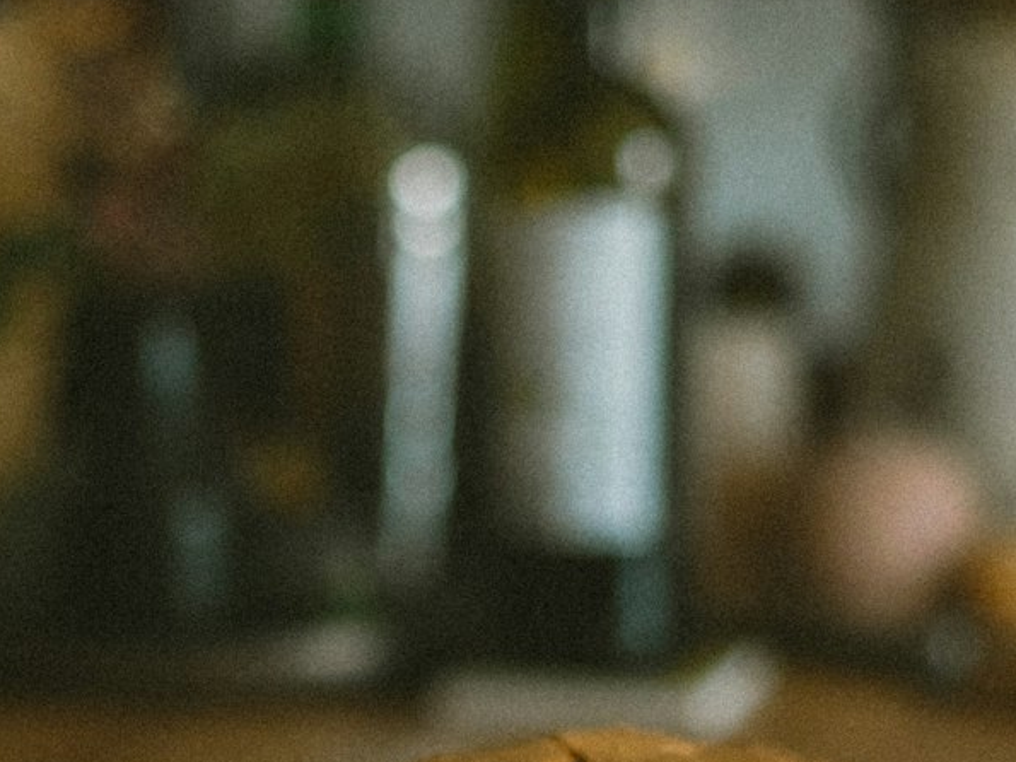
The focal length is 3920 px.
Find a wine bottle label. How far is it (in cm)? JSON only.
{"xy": [581, 371], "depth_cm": 137.2}
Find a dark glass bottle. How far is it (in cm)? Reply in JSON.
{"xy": [569, 315], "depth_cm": 136.8}
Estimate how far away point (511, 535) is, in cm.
139.9
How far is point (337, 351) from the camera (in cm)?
164.3
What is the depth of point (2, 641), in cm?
142.5
